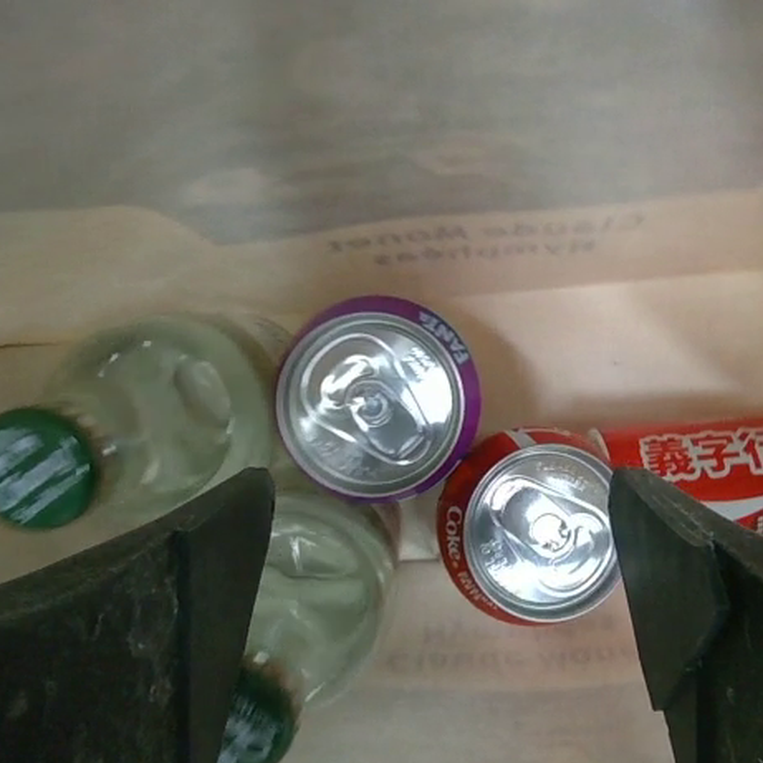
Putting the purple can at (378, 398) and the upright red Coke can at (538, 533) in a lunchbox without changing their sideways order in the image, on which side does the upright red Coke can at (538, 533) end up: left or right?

right

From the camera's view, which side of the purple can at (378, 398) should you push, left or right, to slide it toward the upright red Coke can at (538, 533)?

left

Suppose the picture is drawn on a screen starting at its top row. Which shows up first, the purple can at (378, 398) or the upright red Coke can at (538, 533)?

the purple can

